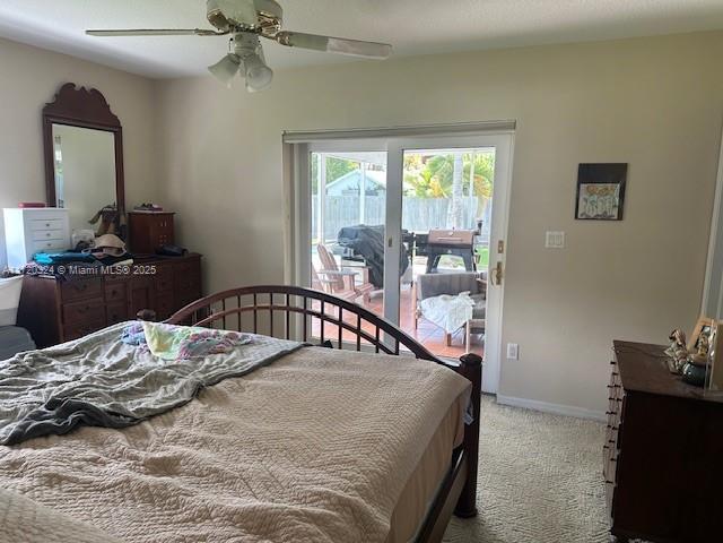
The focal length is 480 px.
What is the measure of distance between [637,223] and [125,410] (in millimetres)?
2983

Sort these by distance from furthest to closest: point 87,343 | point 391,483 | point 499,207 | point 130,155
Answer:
point 130,155 → point 499,207 → point 87,343 → point 391,483

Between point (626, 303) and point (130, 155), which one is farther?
point (130, 155)

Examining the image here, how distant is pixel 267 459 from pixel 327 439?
185mm

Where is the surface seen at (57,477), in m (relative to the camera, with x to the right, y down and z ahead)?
(-0.73, 0.50, 1.17)

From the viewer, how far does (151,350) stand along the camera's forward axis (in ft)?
6.90

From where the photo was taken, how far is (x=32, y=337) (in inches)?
125

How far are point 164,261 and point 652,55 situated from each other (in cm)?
367

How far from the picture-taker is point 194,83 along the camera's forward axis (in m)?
4.14

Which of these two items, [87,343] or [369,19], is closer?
[87,343]

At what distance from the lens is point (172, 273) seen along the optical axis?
156 inches

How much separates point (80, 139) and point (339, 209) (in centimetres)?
206

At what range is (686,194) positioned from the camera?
2912 millimetres

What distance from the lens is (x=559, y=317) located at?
3.28 metres

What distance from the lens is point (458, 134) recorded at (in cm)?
342

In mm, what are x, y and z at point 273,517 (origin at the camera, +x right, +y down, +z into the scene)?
(-187, 524, 1032)

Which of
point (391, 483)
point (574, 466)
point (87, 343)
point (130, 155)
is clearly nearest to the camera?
point (391, 483)

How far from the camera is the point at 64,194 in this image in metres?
3.64

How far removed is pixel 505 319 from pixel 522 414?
65 centimetres

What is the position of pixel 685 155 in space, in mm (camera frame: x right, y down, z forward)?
(1935, -692, 2895)

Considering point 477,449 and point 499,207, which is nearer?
point 477,449

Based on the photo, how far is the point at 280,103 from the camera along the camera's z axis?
3869mm

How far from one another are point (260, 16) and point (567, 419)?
9.84ft
